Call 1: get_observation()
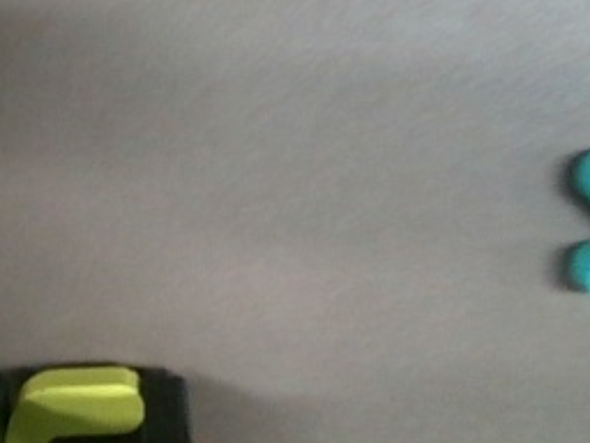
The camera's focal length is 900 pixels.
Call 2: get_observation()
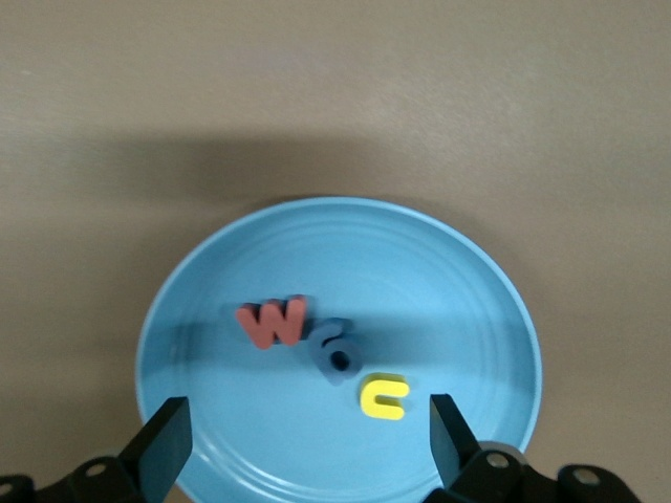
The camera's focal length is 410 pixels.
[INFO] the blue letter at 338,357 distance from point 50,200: 0.164 m
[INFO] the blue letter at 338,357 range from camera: 0.210 m
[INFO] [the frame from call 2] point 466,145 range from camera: 0.192 m
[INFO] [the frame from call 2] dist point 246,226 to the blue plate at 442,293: 0.101 m
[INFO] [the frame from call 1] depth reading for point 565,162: 0.165 m
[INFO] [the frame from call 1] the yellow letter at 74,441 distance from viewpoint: 0.156 m
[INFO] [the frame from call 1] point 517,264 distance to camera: 0.168 m
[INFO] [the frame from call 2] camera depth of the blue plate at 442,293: 0.204 m
